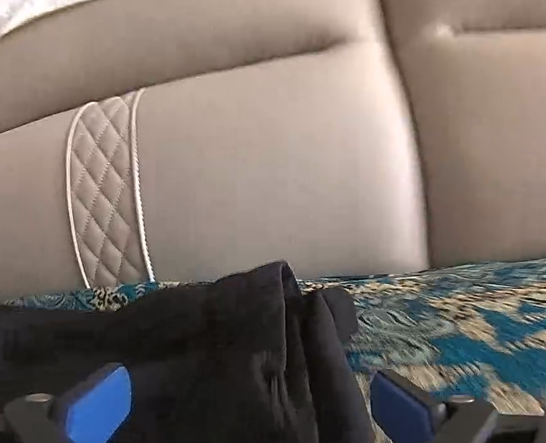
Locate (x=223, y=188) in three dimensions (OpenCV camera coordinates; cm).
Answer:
(-4.9, -3.3, 47.6)

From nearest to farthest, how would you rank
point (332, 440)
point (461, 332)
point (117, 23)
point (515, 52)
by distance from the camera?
point (332, 440)
point (461, 332)
point (515, 52)
point (117, 23)

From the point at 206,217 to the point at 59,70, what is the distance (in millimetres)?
285

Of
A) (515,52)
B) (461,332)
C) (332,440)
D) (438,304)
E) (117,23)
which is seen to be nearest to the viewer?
(332,440)

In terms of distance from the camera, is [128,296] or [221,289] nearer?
[221,289]

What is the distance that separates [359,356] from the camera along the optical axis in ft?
0.898

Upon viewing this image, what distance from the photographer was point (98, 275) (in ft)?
1.625

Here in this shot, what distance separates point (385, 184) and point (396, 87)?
0.112 m

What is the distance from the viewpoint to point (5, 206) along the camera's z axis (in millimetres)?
519

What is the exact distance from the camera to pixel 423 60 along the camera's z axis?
0.485 metres

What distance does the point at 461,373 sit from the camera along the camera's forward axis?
23.4 centimetres

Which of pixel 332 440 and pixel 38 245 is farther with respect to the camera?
pixel 38 245

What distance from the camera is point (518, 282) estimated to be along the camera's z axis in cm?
33.8

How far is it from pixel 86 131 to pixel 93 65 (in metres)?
0.096

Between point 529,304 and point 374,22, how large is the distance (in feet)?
1.211

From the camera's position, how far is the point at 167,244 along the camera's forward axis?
0.481 m

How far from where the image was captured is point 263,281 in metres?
0.272

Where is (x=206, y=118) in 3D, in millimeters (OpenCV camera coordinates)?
(-69, -109, 486)

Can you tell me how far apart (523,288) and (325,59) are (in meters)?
0.315

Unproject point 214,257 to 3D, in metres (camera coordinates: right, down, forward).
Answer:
(-0.059, 0.037, 0.479)

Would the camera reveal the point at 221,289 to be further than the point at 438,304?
No

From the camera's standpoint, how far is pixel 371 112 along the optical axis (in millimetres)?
474

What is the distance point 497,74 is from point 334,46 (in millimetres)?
183
